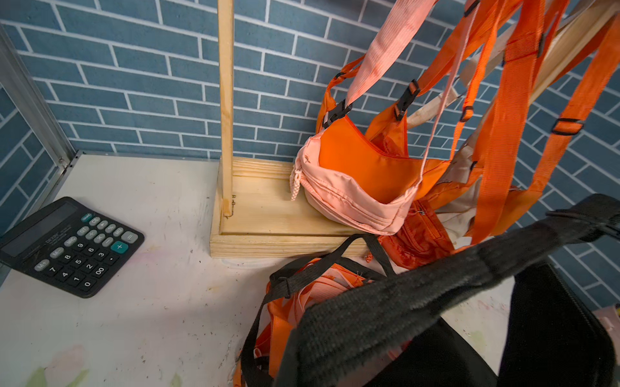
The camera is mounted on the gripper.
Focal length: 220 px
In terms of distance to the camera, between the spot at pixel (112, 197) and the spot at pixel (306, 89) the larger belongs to the spot at pixel (306, 89).
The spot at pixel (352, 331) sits 7 cm from the camera.
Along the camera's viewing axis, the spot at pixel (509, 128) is 33 cm out.
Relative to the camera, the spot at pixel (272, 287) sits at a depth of 35 cm.
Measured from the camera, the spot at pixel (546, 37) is 29 cm away.
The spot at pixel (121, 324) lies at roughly 31 cm from the camera.
